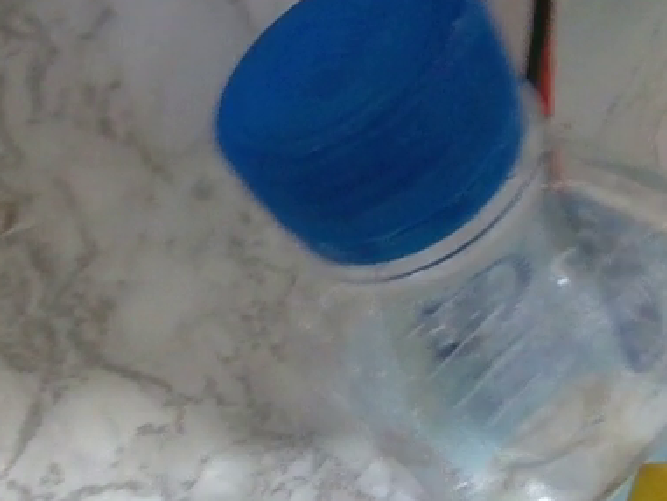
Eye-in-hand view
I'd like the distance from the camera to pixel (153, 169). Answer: Maybe 9.7 centimeters.
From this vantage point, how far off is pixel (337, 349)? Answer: I'd say 13.4 centimeters.
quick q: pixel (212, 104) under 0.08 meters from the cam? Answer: no
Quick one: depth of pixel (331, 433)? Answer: Approximately 14.8 centimeters.
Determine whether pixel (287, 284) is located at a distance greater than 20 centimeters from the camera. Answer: no
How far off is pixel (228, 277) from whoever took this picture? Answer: Maybe 11.3 centimeters.
